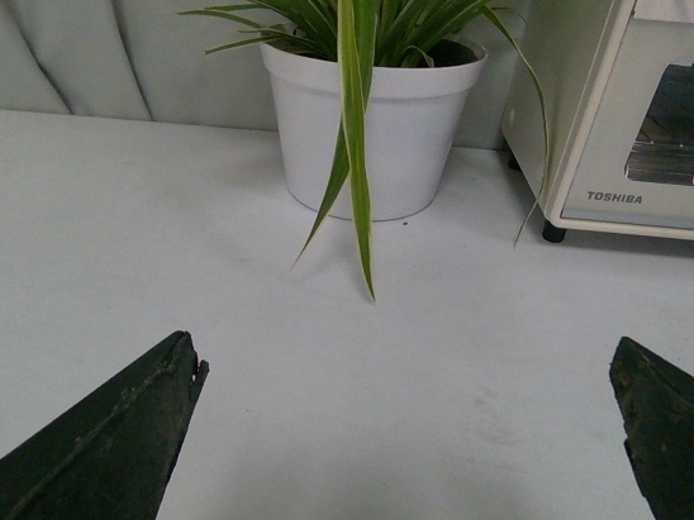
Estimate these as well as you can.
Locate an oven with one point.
(x=604, y=124)
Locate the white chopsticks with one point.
I can't see the white chopsticks here.
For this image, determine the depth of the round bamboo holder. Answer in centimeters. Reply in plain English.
There isn't a round bamboo holder in this view.
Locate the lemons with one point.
I can't see the lemons here.
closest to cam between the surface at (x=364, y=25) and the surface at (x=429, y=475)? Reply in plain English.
The surface at (x=429, y=475), I think.
